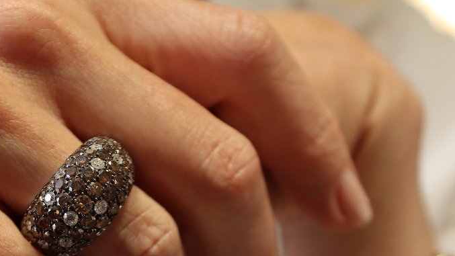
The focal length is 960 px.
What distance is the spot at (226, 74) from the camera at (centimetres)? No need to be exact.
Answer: Maybe 20cm.
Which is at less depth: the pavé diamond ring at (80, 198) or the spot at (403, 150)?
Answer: The closer one is the pavé diamond ring at (80, 198).
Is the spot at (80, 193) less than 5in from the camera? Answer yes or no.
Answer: No.
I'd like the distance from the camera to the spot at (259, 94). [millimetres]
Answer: Somewhere near 206mm.
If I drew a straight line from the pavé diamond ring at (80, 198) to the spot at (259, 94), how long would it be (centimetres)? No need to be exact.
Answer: 5cm or so.
